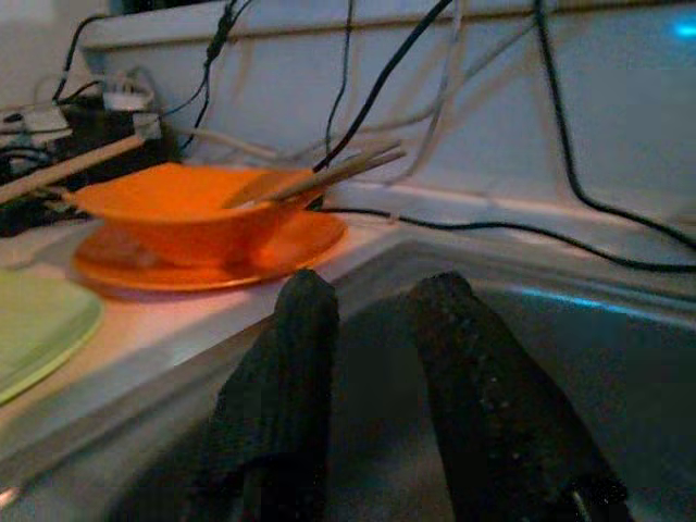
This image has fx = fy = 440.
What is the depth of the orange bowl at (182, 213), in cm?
28.7
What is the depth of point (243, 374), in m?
0.069
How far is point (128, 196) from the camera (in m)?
0.370
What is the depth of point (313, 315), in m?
0.082
